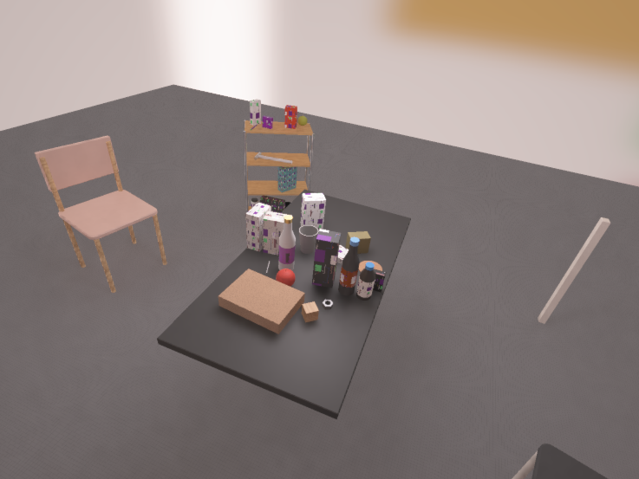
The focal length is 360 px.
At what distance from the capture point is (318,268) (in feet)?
4.281

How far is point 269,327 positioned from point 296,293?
153 millimetres

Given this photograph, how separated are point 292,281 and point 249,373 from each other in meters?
0.368

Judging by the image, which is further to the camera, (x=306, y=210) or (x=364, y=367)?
(x=364, y=367)

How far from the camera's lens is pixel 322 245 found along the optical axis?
124.4 cm

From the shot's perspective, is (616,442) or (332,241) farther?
(616,442)

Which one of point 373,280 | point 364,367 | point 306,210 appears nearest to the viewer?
point 373,280

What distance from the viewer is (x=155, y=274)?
102.80 inches

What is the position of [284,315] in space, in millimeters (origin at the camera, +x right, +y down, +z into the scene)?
(-110, 244, 1162)

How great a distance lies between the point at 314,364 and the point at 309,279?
37.1 cm

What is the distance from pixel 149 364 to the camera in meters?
2.032

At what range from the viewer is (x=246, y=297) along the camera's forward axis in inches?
47.75

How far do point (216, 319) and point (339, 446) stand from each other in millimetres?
1023

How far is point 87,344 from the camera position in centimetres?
210.5

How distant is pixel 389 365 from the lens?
2139 mm

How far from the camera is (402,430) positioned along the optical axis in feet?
6.011

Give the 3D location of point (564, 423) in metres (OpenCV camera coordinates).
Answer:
(1.325, 0.996, 1.928)
